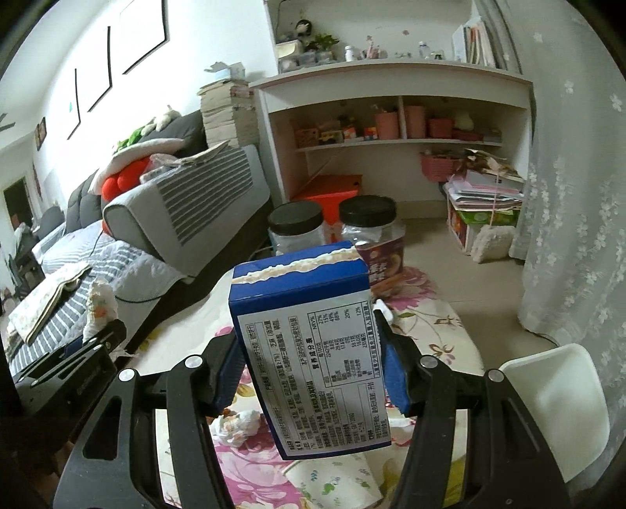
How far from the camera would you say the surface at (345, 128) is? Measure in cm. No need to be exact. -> 92 cm.
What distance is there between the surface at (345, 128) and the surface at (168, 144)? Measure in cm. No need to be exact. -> 75 cm.
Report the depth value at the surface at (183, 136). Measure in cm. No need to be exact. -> 91 cm.
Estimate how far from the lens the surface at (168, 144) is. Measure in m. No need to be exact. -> 0.79 m.
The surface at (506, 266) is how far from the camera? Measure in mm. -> 736 mm.
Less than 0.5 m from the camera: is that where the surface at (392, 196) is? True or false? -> False.
